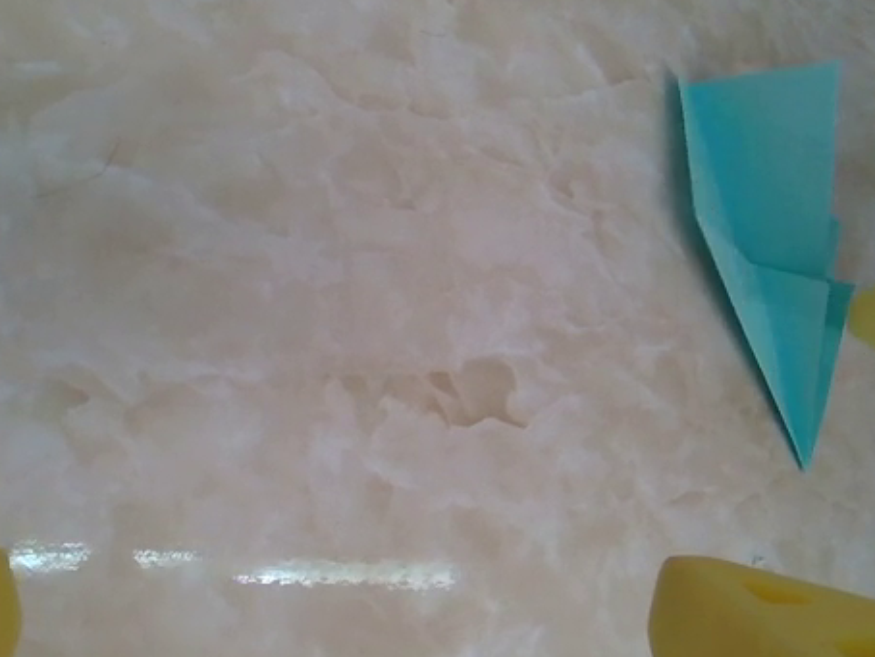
> Camera view: the paper at (758, 131) left or right of the gripper?
Right
> what is distance of the paper at (758, 131) to the camera
Use centimeters.
Roughly 37.3 cm
